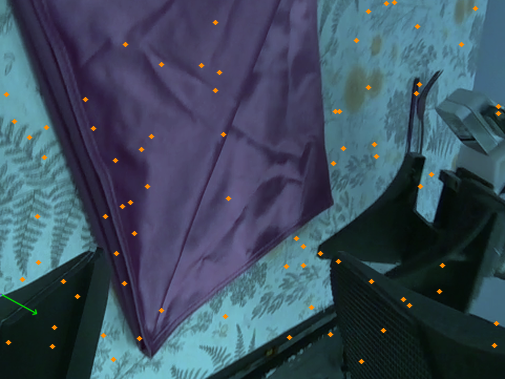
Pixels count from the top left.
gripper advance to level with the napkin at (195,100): 159 millimetres.
